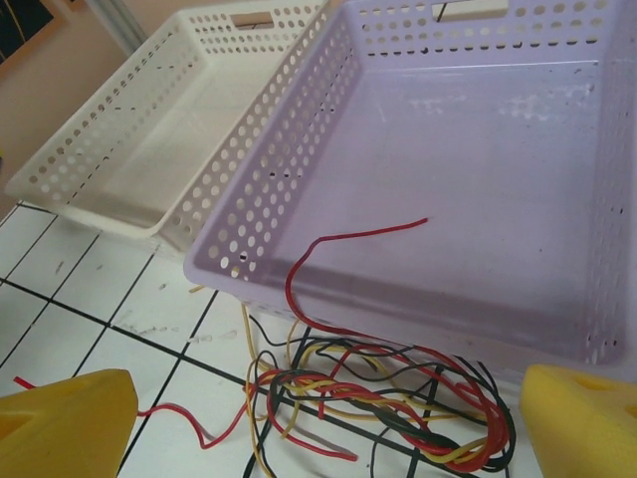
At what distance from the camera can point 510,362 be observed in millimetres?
173

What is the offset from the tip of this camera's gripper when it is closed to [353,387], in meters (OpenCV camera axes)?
(0.019, 0.051, 0.139)

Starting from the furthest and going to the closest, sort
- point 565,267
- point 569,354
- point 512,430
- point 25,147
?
1. point 25,147
2. point 565,267
3. point 569,354
4. point 512,430

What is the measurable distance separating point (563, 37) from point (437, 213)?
21.5 centimetres

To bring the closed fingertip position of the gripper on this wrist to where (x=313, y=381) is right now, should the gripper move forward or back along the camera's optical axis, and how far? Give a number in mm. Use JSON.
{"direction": "forward", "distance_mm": 160}

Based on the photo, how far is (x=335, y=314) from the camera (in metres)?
0.21

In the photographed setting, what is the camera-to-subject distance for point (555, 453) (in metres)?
0.08

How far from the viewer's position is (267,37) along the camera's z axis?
1.643ft

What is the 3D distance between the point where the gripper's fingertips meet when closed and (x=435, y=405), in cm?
18.1

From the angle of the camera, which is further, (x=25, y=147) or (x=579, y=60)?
(x=25, y=147)

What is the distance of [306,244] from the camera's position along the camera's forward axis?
347 mm

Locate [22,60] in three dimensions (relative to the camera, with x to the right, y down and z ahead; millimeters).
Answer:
(-457, -283, 602)

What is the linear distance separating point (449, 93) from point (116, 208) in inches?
15.55

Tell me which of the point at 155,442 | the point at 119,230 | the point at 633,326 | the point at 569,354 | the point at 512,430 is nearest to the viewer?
the point at 633,326

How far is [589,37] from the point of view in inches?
13.93

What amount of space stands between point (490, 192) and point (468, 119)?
0.296 ft

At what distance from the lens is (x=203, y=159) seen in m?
0.47

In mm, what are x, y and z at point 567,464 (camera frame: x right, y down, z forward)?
(48, 42, 75)

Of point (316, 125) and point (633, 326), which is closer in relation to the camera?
point (633, 326)

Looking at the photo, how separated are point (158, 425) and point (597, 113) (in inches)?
17.12

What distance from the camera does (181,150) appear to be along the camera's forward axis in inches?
19.32

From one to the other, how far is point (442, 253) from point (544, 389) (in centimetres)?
22.6

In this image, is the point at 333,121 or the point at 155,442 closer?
the point at 155,442

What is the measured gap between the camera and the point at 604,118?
0.31 m

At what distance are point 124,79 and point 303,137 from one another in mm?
286

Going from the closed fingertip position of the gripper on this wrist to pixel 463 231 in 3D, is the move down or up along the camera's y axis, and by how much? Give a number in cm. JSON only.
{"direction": "up", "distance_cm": 4.3}

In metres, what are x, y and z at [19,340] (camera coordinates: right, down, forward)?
(-0.307, 0.100, 0.400)
